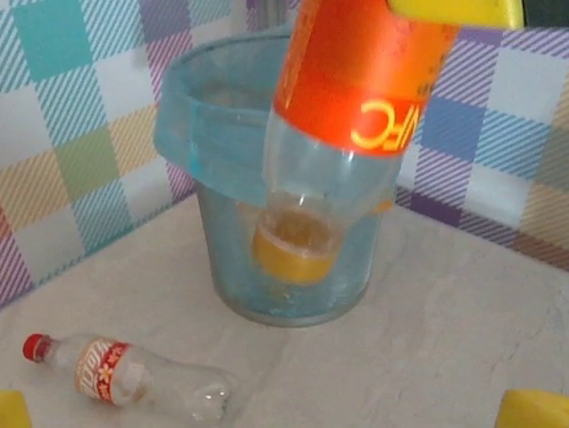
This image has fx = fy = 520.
The estimated depth of the surface at 515,54 from the camera is 69.5 cm.
distance from the surface at 515,54 to the surface at 315,36 is roughly 60.9 cm
In terms of distance to the camera, between the surface at 285,321 and the surface at 405,247 the larger belongs to the surface at 405,247.
Relative to the camera, the surface at 409,127 sits at a depth of 18.9 cm.
The camera is separated from the surface at 445,86 by 77.6 cm.
In the comparison between the surface at 307,342 and the surface at 315,36, the closer to the camera is the surface at 315,36.
